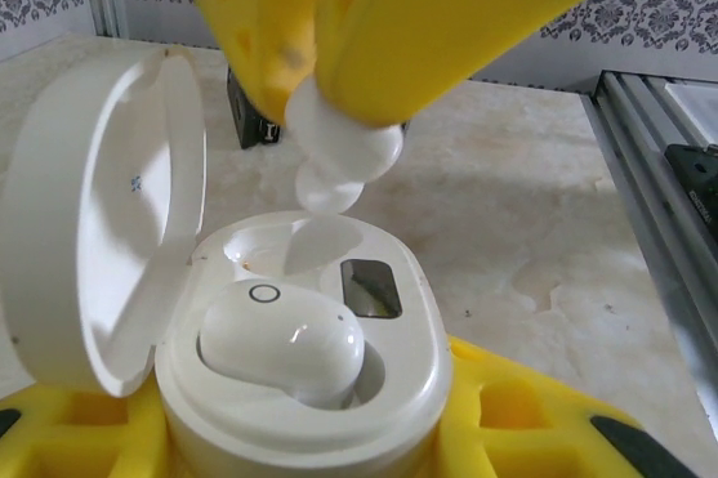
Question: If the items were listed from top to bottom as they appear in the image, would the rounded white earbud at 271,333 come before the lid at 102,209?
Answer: no

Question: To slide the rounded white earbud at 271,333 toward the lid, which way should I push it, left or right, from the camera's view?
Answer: left

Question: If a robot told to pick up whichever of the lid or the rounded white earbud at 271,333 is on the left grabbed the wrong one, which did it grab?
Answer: the rounded white earbud

